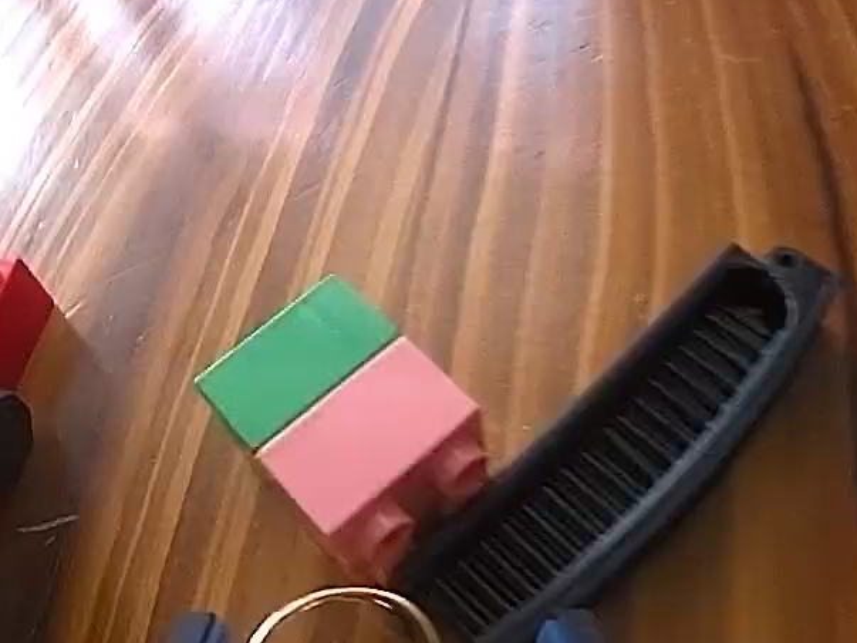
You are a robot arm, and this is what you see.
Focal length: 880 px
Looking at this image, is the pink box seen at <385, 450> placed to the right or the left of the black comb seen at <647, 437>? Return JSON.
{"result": "left"}
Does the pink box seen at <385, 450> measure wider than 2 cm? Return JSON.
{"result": true}
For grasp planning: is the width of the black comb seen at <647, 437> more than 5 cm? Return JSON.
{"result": false}
